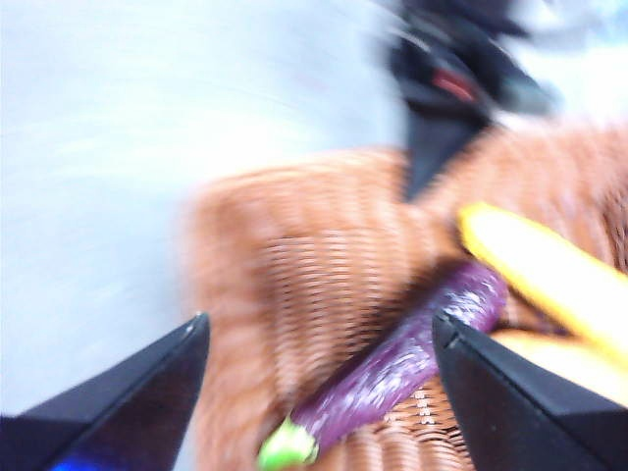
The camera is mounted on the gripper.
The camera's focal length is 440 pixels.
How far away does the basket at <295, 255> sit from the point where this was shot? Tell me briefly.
Its depth is about 28.3 cm.

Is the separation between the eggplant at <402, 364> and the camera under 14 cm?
No

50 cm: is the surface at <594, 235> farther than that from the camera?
No

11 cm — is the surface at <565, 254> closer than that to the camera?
No

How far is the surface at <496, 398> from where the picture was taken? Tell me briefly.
About 8.3 cm.

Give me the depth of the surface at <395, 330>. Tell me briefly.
25.3 cm.

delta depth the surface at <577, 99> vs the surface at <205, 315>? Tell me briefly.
The surface at <577, 99> is farther by 23.7 cm.

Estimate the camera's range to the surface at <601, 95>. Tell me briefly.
That's 35.1 cm.

